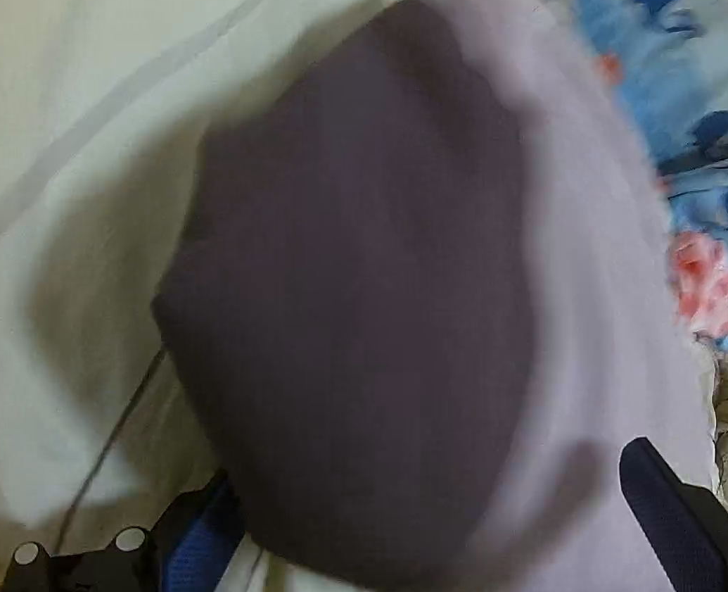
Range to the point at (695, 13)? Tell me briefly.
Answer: Depth: 62.8 centimetres.
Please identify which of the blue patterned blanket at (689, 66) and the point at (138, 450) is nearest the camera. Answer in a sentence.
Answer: The point at (138, 450) is nearer the lens.
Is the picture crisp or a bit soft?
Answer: It's rather soft and blurry, especially on the fabric close to the camera.
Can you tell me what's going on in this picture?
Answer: A gripper is reaching in close to a piece of plain fabric lying on a pale surface with faint lines, with a floral-looking cloth off to one side.
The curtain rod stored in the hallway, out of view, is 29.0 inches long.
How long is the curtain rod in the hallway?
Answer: 29.0 inches
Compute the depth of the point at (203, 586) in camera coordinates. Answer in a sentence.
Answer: The point at (203, 586) sits about 7.2 centimetres away.
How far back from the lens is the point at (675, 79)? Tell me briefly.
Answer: Looks like 77.9 centimetres.
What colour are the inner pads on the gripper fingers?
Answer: They are dark blue.
